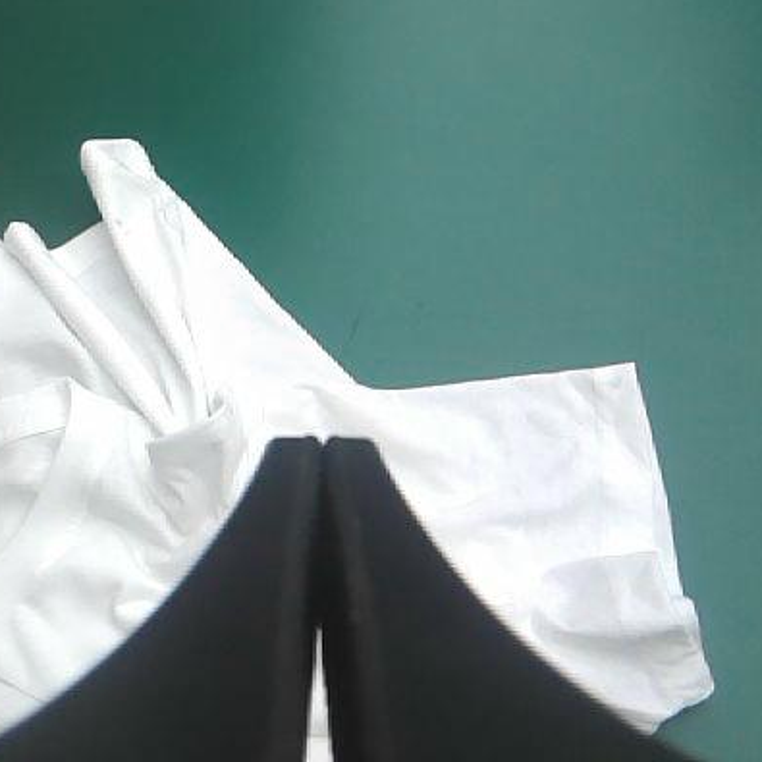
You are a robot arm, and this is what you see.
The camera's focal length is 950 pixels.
the sleeve seen at <564, 492> distance along gripper axis = 0.276 m
